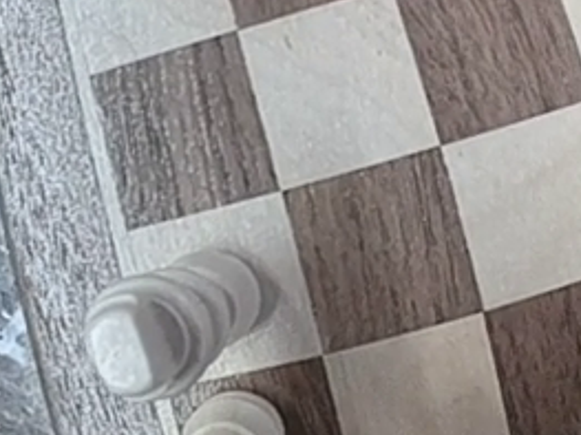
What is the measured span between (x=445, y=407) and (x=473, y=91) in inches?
2.24

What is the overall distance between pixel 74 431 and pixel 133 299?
6.7 centimetres

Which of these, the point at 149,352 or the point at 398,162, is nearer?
the point at 149,352

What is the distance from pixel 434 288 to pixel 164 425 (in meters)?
0.056

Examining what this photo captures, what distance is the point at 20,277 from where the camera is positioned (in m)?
0.142

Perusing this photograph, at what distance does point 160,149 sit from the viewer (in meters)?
0.138

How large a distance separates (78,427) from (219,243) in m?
0.047

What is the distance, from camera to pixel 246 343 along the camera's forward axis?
5.41 inches

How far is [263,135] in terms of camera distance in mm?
136

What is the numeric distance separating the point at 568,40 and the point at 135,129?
0.082 meters

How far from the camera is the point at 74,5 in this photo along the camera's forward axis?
0.457ft

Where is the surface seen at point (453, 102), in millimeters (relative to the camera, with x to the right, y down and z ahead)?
(29, -20, 133)

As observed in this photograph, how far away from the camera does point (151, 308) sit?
8.8cm

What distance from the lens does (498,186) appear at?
132mm

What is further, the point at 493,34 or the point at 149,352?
the point at 493,34

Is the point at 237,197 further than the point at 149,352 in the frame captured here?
Yes

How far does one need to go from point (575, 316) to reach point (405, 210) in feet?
0.122

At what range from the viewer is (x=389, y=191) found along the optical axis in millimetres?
134

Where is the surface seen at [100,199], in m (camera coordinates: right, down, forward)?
(-0.036, -0.003, 0.140)

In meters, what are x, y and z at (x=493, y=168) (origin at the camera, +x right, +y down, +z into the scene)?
(0.036, -0.008, 0.132)

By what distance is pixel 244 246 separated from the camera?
0.450ft
